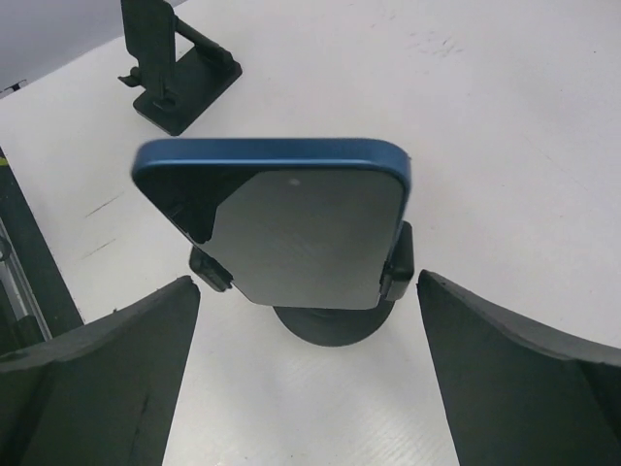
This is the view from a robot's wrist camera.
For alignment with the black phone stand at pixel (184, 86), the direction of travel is left.
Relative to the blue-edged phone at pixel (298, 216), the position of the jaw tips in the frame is lower.
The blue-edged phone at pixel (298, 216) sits 4.6 cm from the gripper's fingertips.
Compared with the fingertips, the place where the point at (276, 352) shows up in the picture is lower.
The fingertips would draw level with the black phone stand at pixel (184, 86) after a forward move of 31.3 cm.
